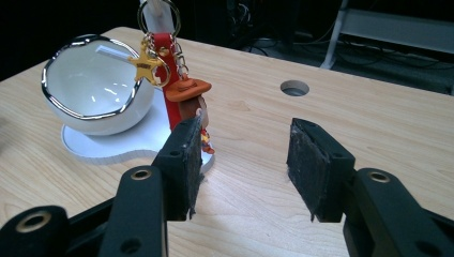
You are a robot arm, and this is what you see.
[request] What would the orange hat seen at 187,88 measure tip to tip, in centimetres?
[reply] roughly 3.0 centimetres
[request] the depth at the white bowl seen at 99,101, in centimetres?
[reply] roughly 34.8 centimetres
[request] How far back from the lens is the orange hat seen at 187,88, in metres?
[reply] roughly 0.184 metres
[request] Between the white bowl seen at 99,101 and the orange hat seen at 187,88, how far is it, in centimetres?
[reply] roughly 23.0 centimetres
